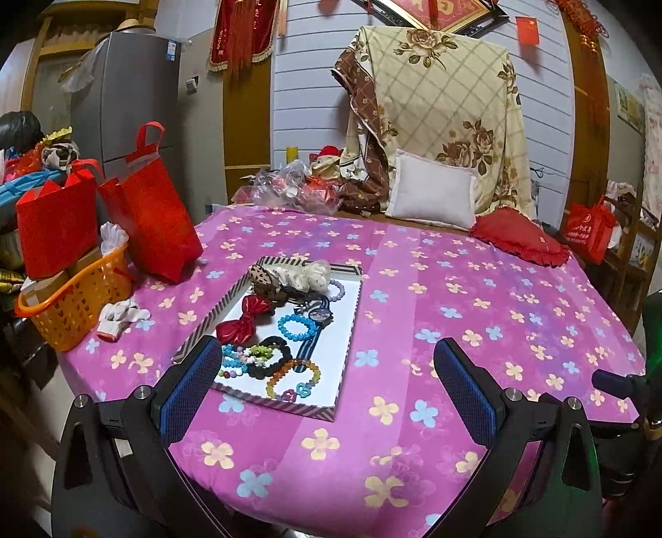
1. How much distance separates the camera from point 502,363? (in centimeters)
32.8 cm.
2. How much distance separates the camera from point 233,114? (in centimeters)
126.9 cm.
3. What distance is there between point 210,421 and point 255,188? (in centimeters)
91.7 cm.
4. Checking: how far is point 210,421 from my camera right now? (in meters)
0.250 m.
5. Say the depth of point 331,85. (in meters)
1.106 m.
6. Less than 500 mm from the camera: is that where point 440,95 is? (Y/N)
N.
